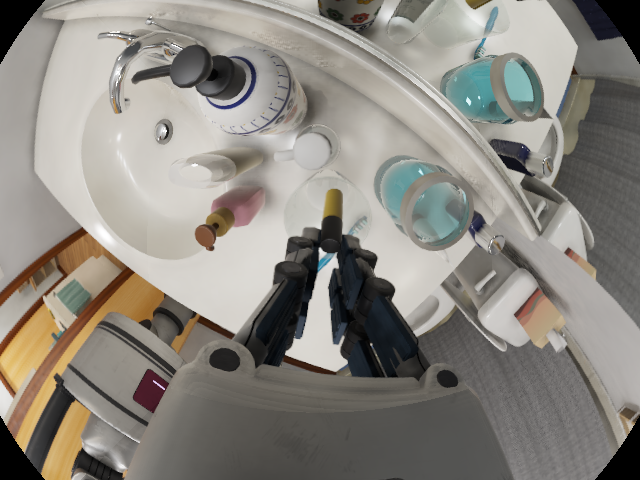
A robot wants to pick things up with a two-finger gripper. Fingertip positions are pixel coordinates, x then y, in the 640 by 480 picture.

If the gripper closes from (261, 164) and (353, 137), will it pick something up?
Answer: Yes

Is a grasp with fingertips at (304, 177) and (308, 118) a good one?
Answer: Yes

